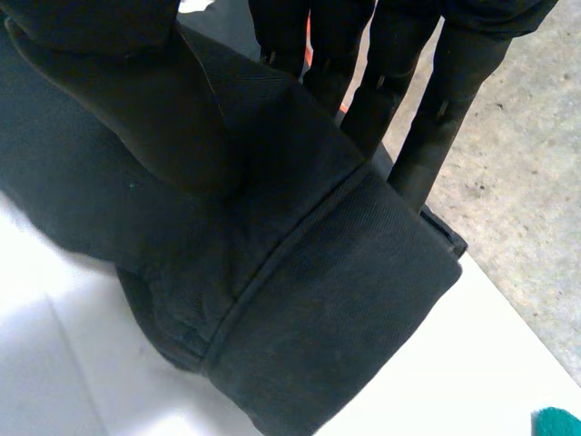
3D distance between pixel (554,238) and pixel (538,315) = 11.3 centimeters
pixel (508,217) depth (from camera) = 50.8 centimeters
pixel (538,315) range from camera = 50.2 centimeters
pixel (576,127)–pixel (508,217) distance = 13.8 centimeters
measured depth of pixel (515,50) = 48.2 centimeters
